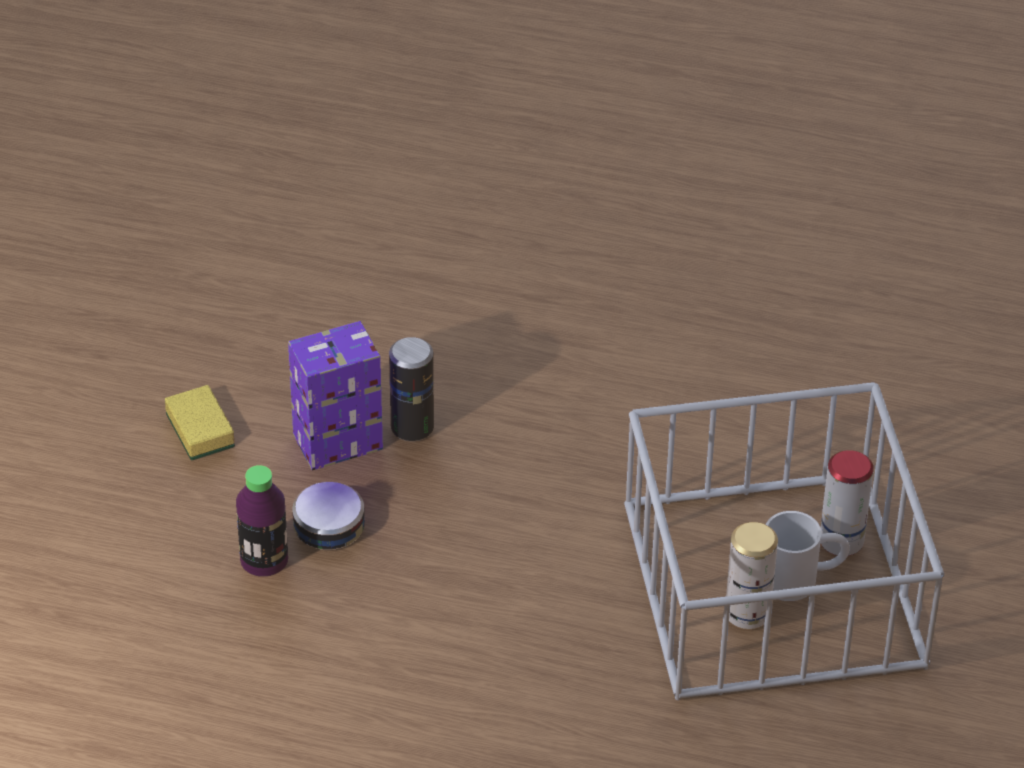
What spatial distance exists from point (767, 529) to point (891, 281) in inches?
23.79

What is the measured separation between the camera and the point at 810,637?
142.26 inches

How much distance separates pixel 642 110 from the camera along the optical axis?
14.363 feet

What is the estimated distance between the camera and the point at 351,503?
3.813 metres

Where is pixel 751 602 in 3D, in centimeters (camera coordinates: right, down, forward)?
(26.4, 24.1, 354.8)

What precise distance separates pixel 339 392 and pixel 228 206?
19.88 inches

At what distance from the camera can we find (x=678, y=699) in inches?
143.73

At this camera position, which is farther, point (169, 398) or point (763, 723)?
point (169, 398)

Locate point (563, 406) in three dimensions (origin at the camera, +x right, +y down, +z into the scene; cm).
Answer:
(6.4, 2.8, 397.9)

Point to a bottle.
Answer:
(261,524)

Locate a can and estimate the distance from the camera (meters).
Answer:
[411,389], 3.865 meters

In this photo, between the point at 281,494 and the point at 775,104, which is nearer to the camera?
the point at 281,494

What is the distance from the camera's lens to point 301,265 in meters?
4.154

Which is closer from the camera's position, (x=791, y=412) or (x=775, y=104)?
(x=791, y=412)

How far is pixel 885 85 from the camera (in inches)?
174.03

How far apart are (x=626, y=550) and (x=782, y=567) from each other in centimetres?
20.0

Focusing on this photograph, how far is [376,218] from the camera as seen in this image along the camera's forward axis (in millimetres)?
4219

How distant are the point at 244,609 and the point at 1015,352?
104.1 centimetres

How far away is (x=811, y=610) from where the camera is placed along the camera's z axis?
11.738ft
